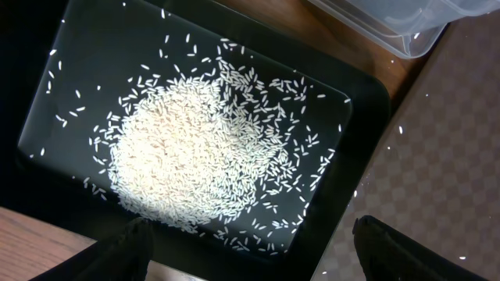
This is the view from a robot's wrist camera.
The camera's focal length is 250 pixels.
fingertip distance (the shallow black tray at pixel (92, 218)): 16.6 cm
